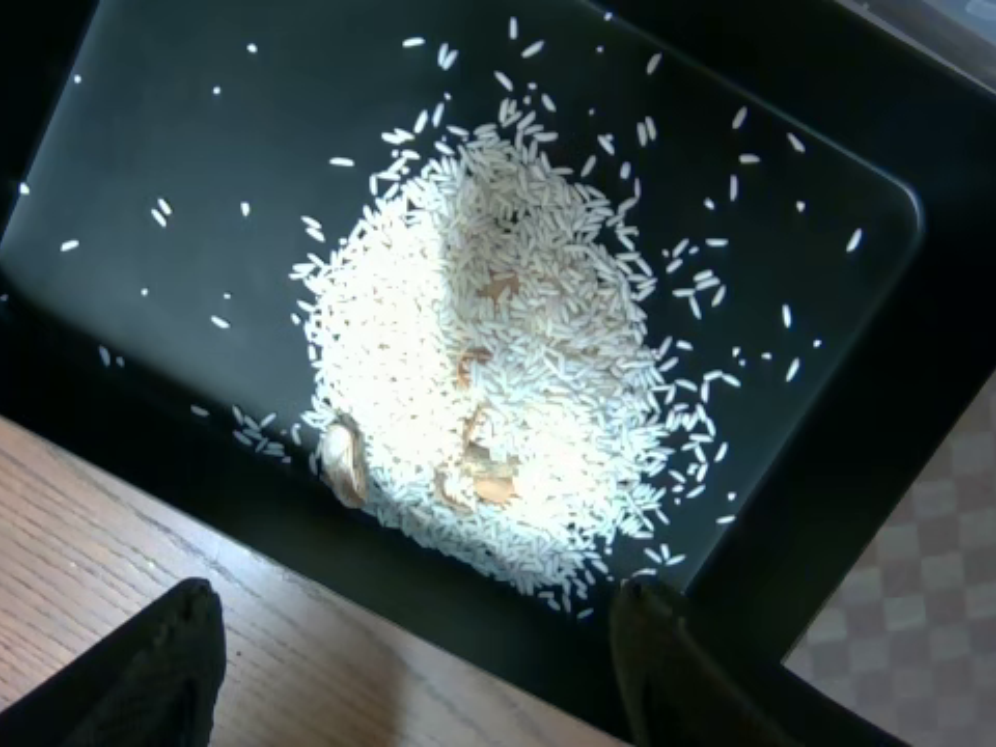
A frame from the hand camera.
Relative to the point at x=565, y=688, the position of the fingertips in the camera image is higher.
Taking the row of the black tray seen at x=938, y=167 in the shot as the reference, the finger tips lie below it.
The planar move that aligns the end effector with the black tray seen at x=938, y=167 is 14.5 cm to the right and 4.3 cm up.
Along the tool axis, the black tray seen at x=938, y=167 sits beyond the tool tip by 11.9 cm.
